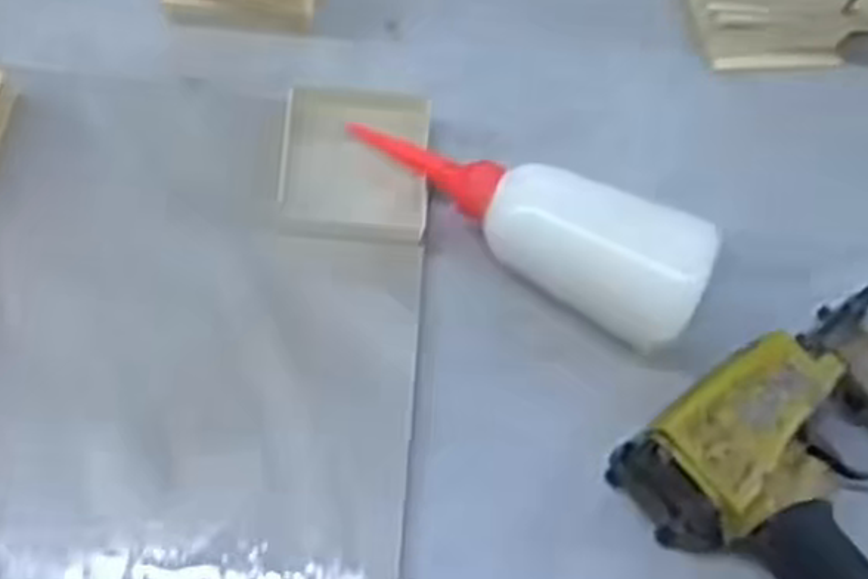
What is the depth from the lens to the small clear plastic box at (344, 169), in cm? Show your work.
Edge pixels: (354, 90), (354, 237)
Real size parallel to the image plane ≈ 7.1 cm
Apparent size = 237 - 90 = 147 px
Focal length ≈ 1080 px
Depth = focal length · real size / apparent size = 1080 · 7.1 / 147 = 52.2 cm
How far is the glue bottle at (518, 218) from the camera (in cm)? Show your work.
Edge pixels: (346, 130), (717, 262)
Real size parallel to the image plane ≈ 18.1 cm
Apparent size = √((717 - 346)² + (262 - 130)²) = 394 px
Depth = focal length · real size / apparent size = 1080 · 18.1 / 394 = 49.6 cm
